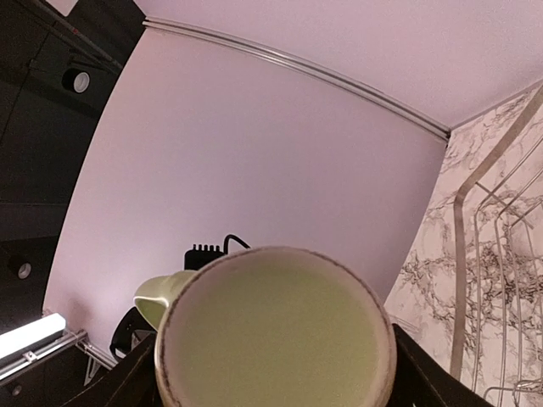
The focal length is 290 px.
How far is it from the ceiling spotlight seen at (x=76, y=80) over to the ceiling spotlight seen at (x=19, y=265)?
158.4 cm
